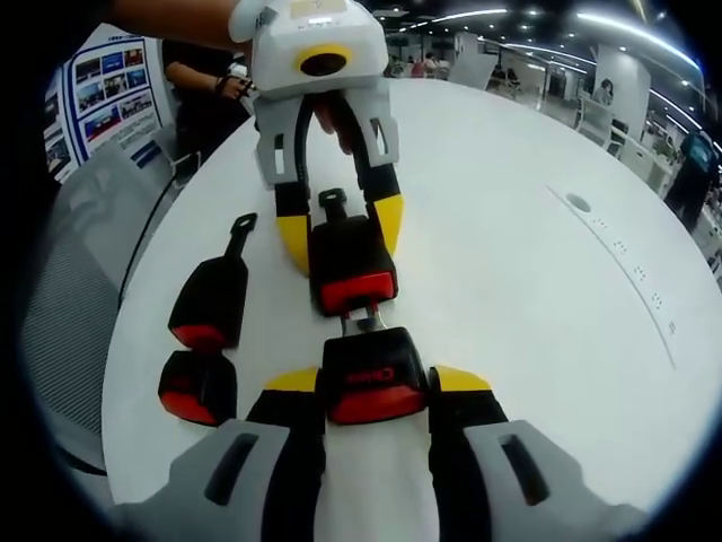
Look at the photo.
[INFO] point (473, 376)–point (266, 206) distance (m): 0.262
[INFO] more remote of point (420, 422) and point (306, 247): point (306, 247)
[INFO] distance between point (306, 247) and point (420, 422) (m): 0.131
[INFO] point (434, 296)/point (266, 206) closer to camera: point (434, 296)
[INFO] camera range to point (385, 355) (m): 0.112
